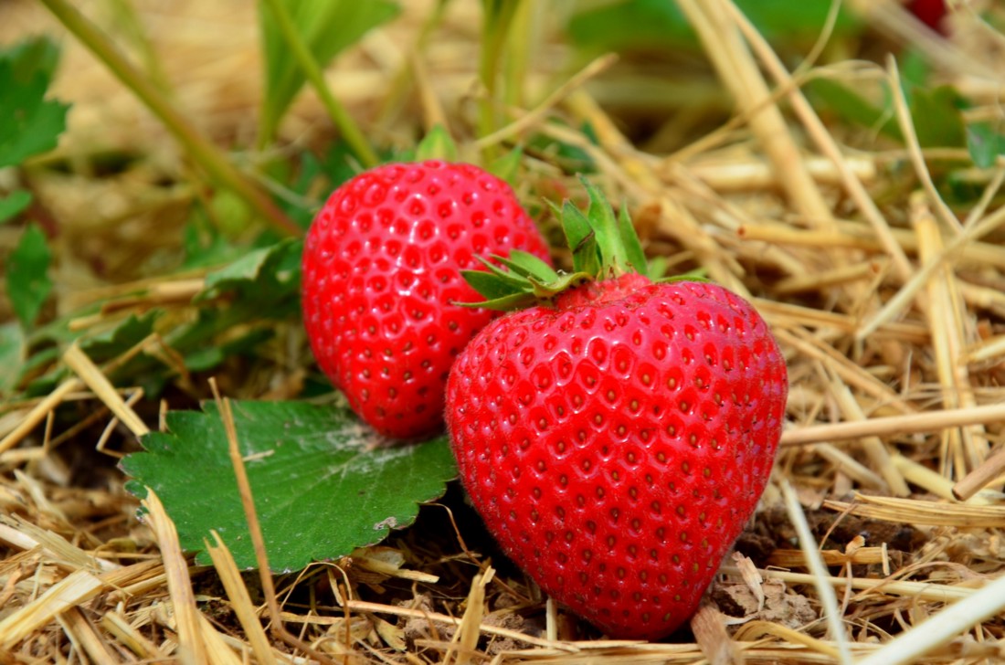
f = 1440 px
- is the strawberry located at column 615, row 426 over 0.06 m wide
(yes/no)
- No
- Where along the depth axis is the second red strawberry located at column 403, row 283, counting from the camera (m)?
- About 0.169 m.
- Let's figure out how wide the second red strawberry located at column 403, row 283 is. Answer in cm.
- It's about 3.2 cm across.
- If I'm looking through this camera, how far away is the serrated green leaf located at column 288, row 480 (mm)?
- It's about 170 mm away.
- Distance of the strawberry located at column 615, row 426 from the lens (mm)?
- About 147 mm from the camera.
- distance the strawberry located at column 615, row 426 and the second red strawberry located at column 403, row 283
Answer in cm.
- About 3.5 cm apart.
